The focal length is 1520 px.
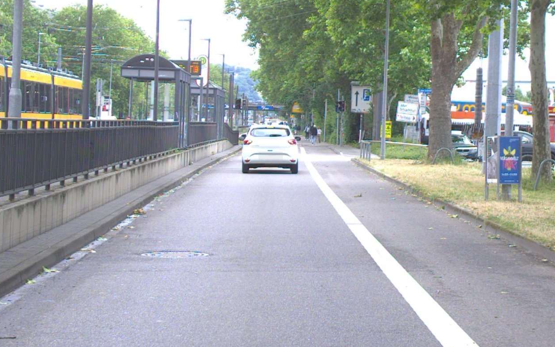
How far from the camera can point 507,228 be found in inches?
854

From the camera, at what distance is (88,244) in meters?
18.3

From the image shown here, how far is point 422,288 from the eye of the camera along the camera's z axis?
14.6 metres

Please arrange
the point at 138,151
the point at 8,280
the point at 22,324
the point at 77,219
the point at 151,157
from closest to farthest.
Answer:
1. the point at 22,324
2. the point at 8,280
3. the point at 77,219
4. the point at 138,151
5. the point at 151,157

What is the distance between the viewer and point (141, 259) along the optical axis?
1751cm

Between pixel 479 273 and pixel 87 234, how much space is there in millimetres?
5613

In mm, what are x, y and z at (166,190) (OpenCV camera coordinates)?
(-2319, 353, 32056)

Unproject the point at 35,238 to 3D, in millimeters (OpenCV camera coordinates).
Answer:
(-2754, 736, 17378)

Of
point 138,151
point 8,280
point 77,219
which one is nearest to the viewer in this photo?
point 8,280

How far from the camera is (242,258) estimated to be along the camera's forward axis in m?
17.8

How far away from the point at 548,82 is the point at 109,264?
2074cm

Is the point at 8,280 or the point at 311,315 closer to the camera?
the point at 311,315

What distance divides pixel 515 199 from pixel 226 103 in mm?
45075

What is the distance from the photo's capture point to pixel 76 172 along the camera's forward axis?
21.6m

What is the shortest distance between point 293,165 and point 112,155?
21074 millimetres

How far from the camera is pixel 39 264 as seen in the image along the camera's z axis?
50.6 feet

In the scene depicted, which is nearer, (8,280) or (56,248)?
(8,280)

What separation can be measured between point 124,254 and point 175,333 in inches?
268

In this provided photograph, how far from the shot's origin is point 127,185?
90.1ft

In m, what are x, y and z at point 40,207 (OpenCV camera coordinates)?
(-2.76, 0.40, 17.77)

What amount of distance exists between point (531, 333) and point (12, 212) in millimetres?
6655

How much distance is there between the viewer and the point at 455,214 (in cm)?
2653

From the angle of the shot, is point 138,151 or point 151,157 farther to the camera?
point 151,157
